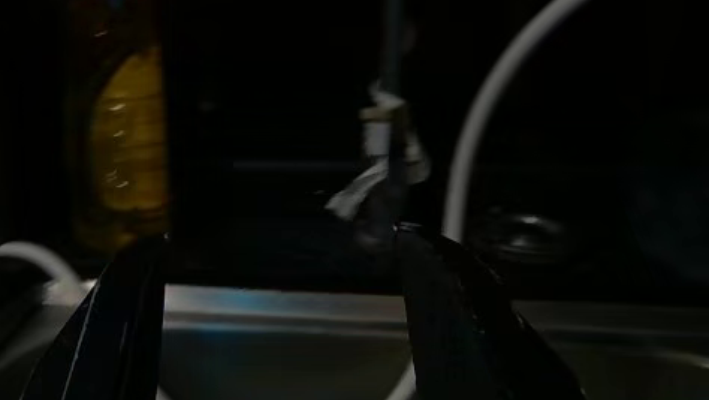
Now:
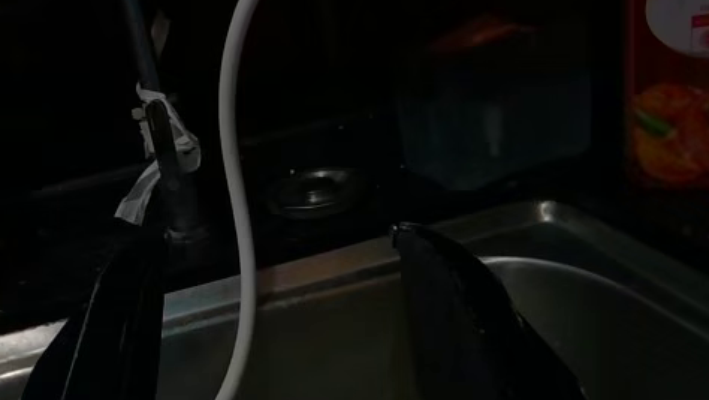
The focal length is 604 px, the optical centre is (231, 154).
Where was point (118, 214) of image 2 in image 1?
[331, 206]
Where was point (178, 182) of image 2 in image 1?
[401, 190]
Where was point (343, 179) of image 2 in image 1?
[556, 231]
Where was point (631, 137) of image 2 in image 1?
out of view
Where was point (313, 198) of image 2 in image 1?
[519, 242]
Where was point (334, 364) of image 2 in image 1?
out of view
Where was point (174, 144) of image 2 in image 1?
[404, 153]
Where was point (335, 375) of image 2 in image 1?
out of view
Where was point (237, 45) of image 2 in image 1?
[509, 71]
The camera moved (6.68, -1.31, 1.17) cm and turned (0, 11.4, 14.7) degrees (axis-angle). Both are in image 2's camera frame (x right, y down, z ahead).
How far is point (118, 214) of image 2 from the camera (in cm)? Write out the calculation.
Match in image 1: (331, 206)
Lens distortion: small
Without the rotation = (331, 206) rotated by (0, -11.4, -14.7) degrees = (221, 194)
Disparity in x = 221 - 118 = 103 px
Pixels from centre = 221 - 231 = -10 px
Depth = (focal length * move right - pixels from centre * move ahead) / disparity = (604 * 6.68 - (-10) * 1.17) / 103 = (4034.72 - (-11.7)) / 103 = 4046.42 / 103 = 39.3 cm
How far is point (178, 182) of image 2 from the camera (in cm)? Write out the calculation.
Match in image 1: (401, 190)
Lens distortion: small
Without the rotation = (401, 190) rotated by (0, -11.4, -14.7) degrees = (281, 161)
Disparity in x = 281 - 178 = 103 px
Pixels from centre = 281 - 231 = 50 px
Depth = (focal length * move right - pixels from centre * move ahead) / disparity = (604 * 6.68 - 50 * 1.17) / 103 = (4034.72 - 58.5) / 103 = 3976.22 / 103 = 38.6 cm
